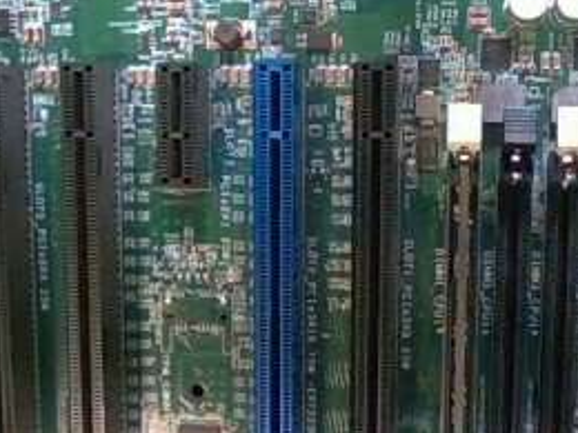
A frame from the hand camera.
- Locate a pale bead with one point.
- There isn't a pale bead in this view.
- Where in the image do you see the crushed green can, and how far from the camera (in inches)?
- I don't see the crushed green can anywhere in the frame.
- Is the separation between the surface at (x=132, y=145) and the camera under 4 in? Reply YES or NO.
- NO
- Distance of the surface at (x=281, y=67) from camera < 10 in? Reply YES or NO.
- YES
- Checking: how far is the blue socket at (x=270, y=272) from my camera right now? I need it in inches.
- I'd estimate 7.1 in.
